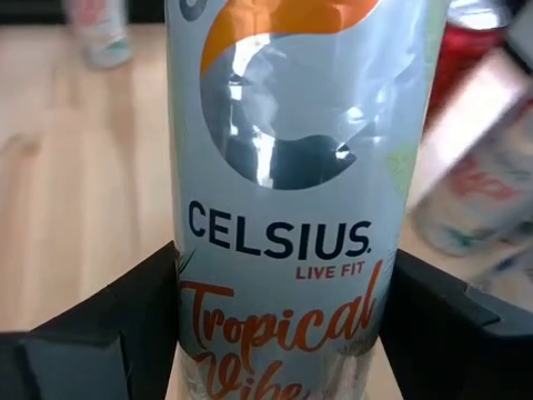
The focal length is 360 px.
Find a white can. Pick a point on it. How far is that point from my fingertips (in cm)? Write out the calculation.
Where the fingertips would meet: pixel (284, 258), depth ≈ 10.9 cm
White can: pixel (109, 51), depth ≈ 40.8 cm
Forward = object depth - fingertip depth = 40.8 - 10.9 = 29.9 cm
Right of the fingertips ≈ -17.0 cm
Down from the fingertips ≈ -18.4 cm
Total distance = √(forward² + right² + down²) = √(29.9² + (-17.0)² + (-18.4)²) = 39.0 cm
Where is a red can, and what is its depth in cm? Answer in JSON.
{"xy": [479, 18], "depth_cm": 24.8}
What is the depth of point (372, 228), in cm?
7.0
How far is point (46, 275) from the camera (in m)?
0.285
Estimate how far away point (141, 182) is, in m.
0.344
